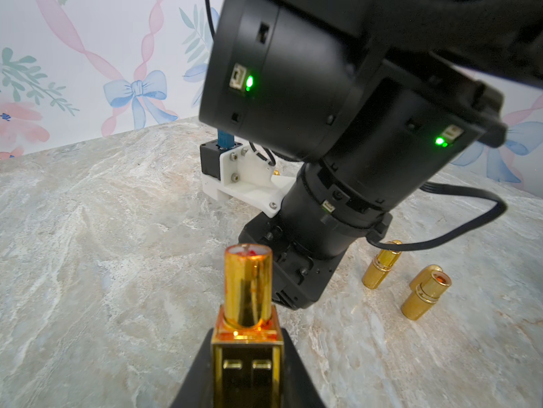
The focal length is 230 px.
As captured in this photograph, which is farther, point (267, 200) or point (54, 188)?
point (54, 188)

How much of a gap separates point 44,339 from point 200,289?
0.464 feet

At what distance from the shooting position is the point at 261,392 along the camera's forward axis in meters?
0.062

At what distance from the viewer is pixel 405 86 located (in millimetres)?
97

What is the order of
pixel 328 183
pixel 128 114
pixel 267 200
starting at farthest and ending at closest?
pixel 128 114, pixel 267 200, pixel 328 183

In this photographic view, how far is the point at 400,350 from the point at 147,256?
0.938ft

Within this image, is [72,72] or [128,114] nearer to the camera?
[72,72]

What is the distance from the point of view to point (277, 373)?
65 mm

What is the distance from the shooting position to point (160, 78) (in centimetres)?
52.9

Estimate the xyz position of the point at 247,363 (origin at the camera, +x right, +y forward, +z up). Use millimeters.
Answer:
(-8, 68, -45)

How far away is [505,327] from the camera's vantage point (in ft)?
0.890

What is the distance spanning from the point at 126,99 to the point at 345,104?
57.4 centimetres

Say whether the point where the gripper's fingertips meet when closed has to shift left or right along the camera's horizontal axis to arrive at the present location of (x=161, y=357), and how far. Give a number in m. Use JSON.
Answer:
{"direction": "left", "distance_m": 0.088}

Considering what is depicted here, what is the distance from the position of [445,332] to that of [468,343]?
0.021 meters

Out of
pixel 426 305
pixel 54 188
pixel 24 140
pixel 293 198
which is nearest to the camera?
pixel 293 198

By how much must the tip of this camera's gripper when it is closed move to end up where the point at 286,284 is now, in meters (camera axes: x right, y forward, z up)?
(0.019, 0.059, 0.002)

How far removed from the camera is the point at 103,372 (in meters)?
0.175

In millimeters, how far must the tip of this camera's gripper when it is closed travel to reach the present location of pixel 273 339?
32

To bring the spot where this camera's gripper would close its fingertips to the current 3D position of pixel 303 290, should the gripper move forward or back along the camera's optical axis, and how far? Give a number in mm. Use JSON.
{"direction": "forward", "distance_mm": 55}

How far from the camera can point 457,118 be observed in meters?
0.098

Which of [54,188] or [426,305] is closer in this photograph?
[426,305]

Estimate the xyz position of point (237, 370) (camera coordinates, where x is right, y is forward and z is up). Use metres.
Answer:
(-0.010, 0.066, -0.046)

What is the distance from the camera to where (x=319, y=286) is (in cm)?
15.7

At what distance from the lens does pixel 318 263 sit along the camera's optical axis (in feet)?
0.541

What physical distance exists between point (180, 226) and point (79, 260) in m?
0.121

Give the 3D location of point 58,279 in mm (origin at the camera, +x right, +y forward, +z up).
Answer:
(-234, 225, -77)

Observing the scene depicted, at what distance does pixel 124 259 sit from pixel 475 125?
31.4 cm
